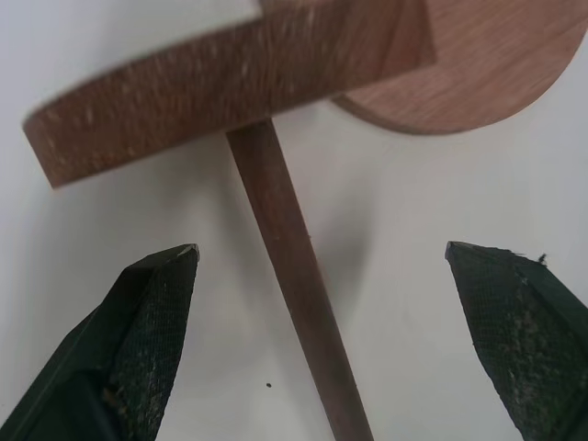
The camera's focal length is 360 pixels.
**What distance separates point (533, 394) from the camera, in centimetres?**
about 6.7 centimetres

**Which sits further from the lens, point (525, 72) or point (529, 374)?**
point (525, 72)

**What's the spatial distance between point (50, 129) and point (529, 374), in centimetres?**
about 10.8 centimetres

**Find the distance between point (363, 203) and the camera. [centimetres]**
about 14.6 centimetres

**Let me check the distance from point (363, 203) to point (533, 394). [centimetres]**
about 9.0 centimetres

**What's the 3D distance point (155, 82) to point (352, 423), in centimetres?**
about 12.3 centimetres

